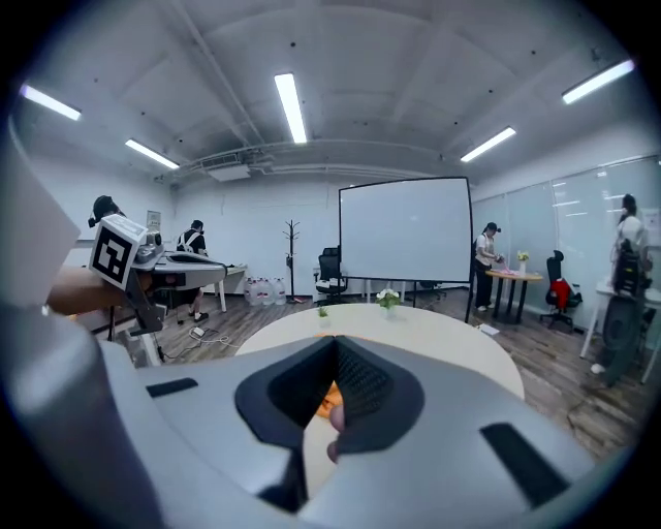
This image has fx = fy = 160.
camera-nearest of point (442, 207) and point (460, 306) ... point (442, 207)
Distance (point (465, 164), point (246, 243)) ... 5.97 meters
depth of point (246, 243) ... 3.33 meters
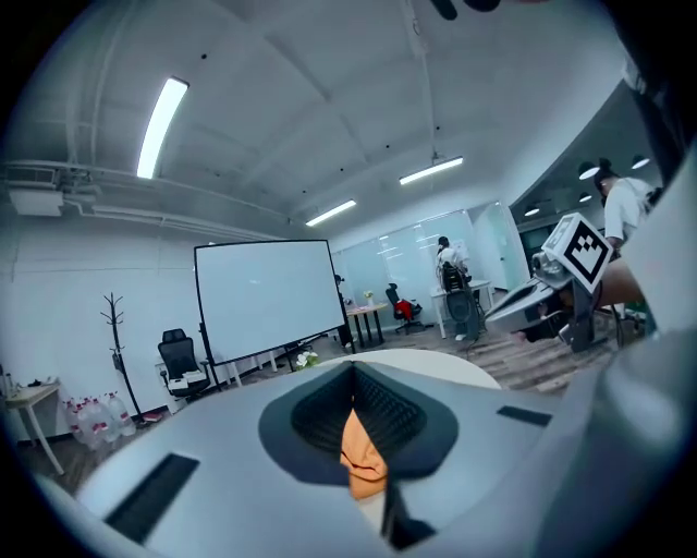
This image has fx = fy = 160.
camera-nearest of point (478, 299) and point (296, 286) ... point (296, 286)
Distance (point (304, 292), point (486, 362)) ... 2.12 meters
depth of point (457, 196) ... 3.23 meters
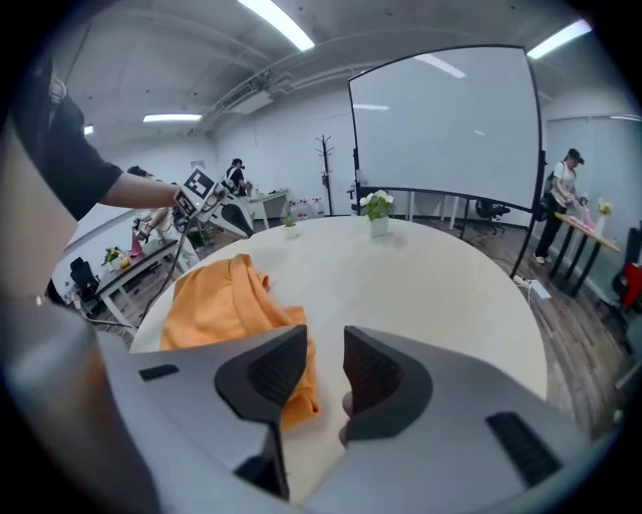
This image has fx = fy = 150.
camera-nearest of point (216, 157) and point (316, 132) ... point (316, 132)
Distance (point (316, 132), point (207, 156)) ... 3.64 meters
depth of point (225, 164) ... 3.73 meters
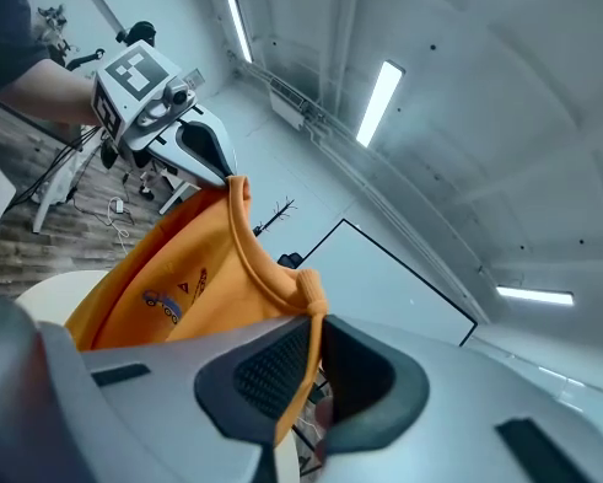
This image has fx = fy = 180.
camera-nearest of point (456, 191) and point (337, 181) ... point (456, 191)
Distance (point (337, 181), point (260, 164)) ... 1.59 meters
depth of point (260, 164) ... 3.56 meters
